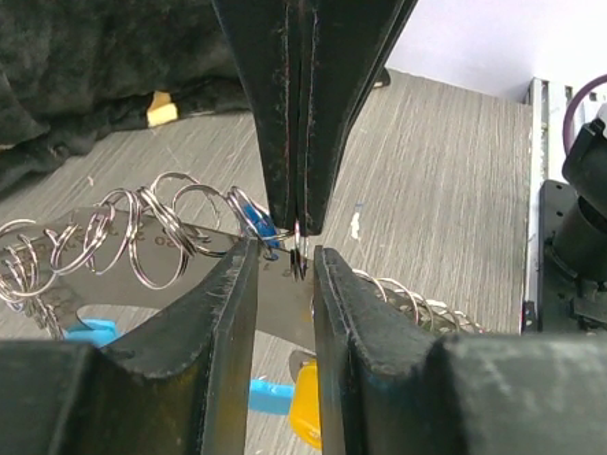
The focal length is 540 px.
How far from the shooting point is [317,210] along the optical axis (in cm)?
13.6

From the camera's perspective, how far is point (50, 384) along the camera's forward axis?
0.033m

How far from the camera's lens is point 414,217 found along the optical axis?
50.5 cm

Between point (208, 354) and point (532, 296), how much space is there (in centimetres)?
43.6

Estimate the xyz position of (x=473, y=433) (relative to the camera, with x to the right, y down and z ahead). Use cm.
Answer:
(1.0, 1.2, 3.3)

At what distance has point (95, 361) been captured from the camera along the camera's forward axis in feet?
0.121

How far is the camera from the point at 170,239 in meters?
0.149

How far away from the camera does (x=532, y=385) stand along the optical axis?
0.034 metres

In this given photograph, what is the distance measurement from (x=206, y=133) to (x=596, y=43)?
1.597 feet

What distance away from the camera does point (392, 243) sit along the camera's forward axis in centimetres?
48.1

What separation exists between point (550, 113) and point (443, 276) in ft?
1.036

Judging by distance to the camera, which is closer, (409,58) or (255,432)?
(255,432)

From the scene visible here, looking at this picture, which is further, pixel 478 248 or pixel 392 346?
pixel 478 248

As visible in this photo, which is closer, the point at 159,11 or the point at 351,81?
the point at 351,81

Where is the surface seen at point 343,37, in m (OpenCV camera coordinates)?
(0.007, -0.035, 0.099)

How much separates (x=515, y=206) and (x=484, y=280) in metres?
0.108

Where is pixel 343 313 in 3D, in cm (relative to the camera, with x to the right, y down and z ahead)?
(0.7, 1.5, 9.6)

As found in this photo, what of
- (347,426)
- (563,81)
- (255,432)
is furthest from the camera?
(563,81)

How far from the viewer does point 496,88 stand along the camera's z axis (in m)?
0.725

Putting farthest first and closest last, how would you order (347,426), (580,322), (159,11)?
(159,11)
(580,322)
(347,426)

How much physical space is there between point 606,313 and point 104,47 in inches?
18.67

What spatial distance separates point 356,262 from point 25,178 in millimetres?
310

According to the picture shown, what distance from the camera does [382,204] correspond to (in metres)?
0.512
